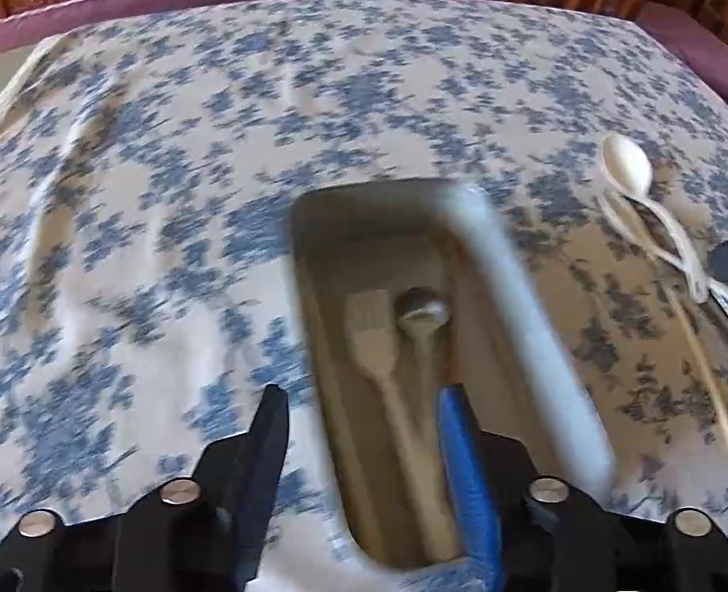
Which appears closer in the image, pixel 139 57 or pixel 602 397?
pixel 602 397

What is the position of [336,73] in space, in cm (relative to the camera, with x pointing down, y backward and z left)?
(-23.0, -47.3, 2.8)

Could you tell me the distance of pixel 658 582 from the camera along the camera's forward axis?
6.2 cm

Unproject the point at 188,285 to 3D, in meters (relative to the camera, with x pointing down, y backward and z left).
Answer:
(-0.006, -0.302, 0.112)

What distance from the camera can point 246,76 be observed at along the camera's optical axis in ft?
1.516

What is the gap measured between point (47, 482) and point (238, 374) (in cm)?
13.0

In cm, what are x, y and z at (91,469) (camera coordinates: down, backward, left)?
(9.6, -22.6, 14.7)

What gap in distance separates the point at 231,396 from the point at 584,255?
26.1cm

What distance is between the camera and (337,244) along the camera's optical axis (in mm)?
317

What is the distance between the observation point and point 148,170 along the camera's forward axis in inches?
14.51

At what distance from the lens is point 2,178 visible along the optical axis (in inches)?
14.16

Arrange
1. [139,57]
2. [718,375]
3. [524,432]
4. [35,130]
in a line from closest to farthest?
[524,432] → [718,375] → [35,130] → [139,57]

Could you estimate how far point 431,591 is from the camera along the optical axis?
204 mm

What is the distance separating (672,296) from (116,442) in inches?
15.05

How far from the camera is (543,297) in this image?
1.024ft

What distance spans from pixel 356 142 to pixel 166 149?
0.163 meters

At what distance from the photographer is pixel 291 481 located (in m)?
0.234

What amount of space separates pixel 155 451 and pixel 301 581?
0.102 metres

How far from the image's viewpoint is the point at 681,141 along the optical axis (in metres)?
0.457

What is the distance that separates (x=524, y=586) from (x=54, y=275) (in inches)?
13.50

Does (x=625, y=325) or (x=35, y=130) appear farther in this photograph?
(x=35, y=130)

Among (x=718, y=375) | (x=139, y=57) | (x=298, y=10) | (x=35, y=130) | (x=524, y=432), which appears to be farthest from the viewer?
(x=298, y=10)

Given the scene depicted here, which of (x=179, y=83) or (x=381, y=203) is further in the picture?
(x=179, y=83)
